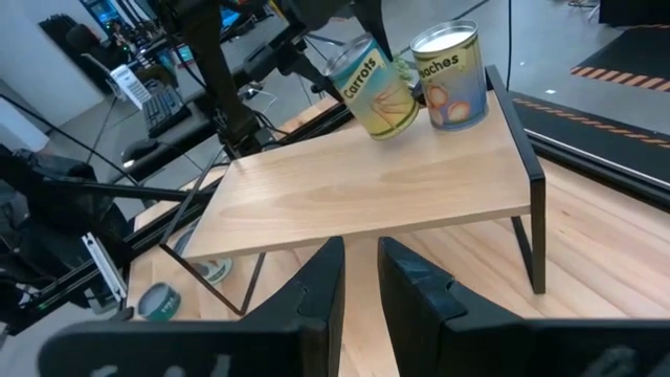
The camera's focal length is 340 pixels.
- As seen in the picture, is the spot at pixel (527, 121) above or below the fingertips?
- Above.
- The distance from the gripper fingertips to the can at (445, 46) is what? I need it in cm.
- 28.7 centimeters.
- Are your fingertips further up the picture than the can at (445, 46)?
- No.
